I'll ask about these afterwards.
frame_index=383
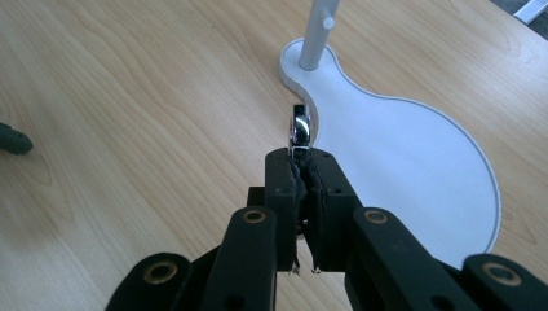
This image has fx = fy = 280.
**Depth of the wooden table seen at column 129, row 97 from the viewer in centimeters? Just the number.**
27.3

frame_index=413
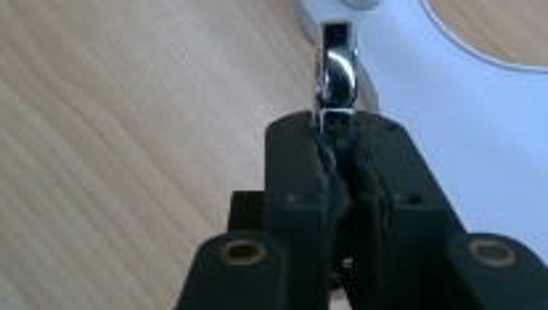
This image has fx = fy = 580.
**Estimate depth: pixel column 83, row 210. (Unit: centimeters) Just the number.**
25.0

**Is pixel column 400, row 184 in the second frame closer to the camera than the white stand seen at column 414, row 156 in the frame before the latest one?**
yes

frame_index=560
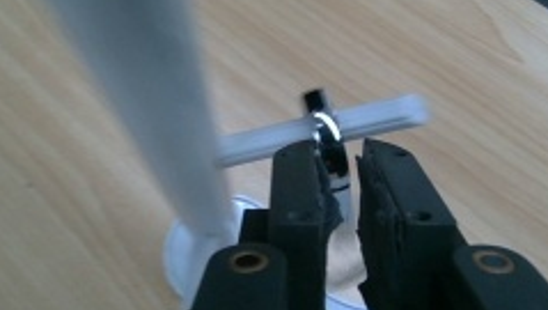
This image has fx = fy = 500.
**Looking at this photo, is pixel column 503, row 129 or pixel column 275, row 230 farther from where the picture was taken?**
pixel column 503, row 129

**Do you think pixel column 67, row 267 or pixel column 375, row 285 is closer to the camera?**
pixel column 375, row 285

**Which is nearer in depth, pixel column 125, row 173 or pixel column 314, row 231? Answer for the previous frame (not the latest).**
pixel column 314, row 231

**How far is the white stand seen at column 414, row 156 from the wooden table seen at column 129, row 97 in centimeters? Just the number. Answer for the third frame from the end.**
27.4

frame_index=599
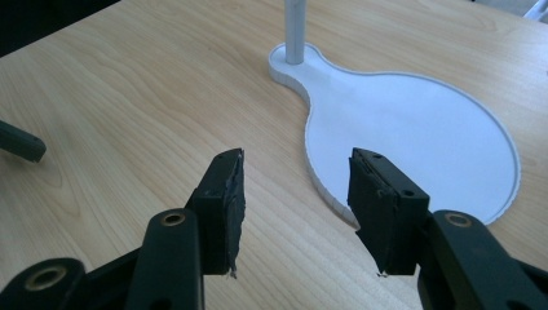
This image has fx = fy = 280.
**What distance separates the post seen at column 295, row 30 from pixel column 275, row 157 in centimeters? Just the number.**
12.7

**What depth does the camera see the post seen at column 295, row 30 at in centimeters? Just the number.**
27.3

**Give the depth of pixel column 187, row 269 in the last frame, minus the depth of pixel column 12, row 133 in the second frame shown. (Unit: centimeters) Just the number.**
-20.4

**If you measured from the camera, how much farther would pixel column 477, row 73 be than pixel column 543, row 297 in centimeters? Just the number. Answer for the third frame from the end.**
19.9

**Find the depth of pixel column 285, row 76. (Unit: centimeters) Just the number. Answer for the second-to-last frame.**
29.6

